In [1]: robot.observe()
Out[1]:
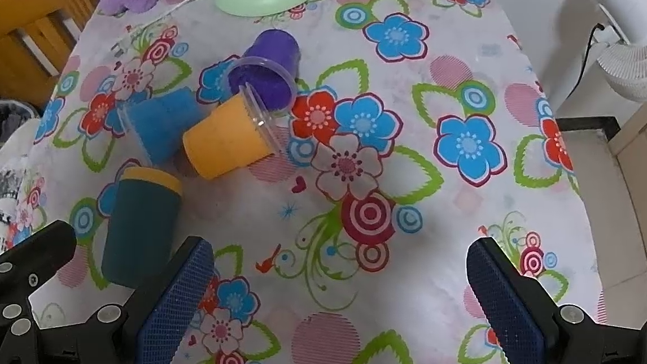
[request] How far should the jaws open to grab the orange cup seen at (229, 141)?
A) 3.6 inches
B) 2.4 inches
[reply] B
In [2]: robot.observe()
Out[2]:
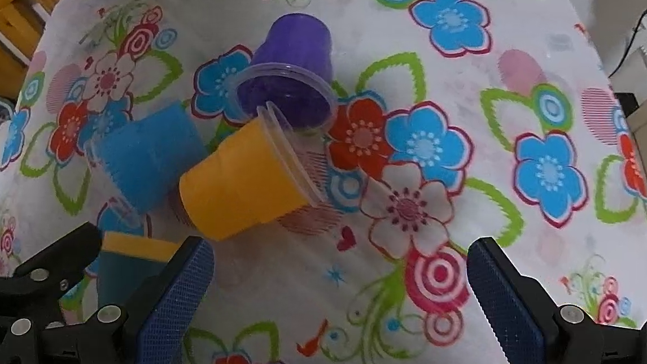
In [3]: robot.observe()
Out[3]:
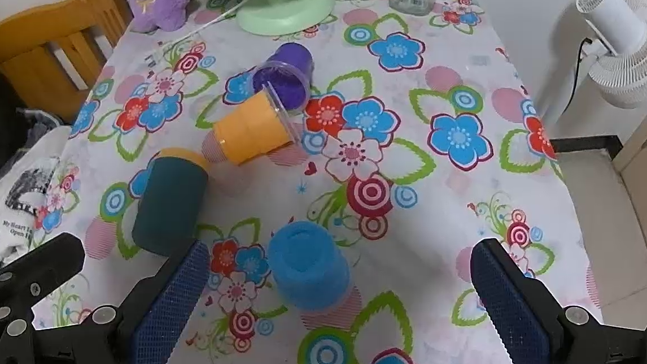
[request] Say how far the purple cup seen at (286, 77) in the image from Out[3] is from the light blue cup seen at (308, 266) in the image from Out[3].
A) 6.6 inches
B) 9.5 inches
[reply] B
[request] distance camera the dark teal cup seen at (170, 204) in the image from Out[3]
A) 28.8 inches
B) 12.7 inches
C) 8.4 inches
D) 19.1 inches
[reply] B
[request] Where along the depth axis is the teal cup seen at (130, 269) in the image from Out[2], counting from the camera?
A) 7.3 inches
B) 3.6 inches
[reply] A
